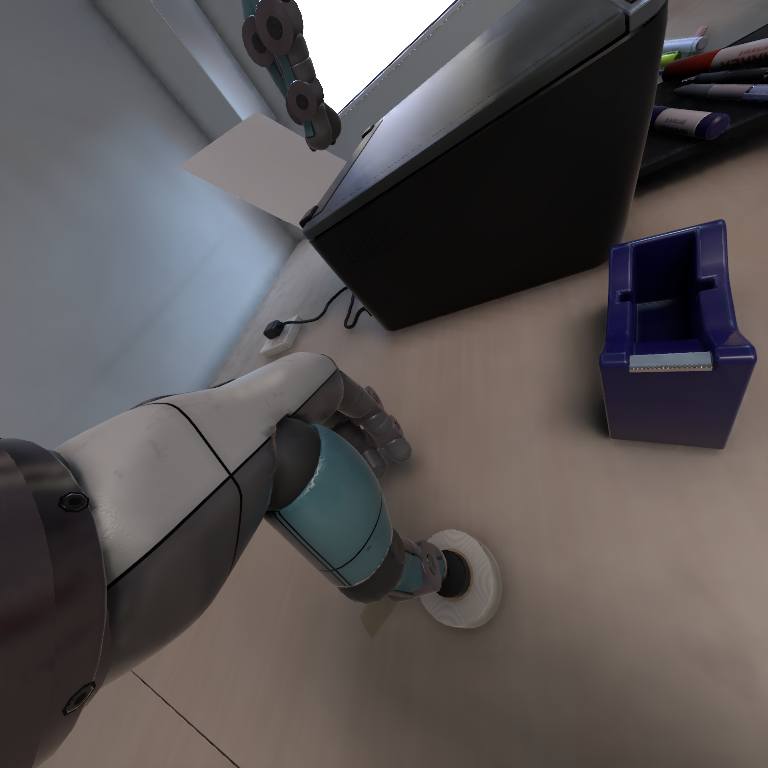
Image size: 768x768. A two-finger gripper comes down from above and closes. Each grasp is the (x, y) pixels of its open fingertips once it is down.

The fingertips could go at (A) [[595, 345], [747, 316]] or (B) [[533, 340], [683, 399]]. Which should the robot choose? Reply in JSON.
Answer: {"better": "A", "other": "finger_hits_object"}

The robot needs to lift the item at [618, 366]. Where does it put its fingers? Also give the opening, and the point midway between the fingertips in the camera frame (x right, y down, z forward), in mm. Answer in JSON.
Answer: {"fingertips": [[587, 339], [760, 325]], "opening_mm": 73, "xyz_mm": [166, -30, 176]}

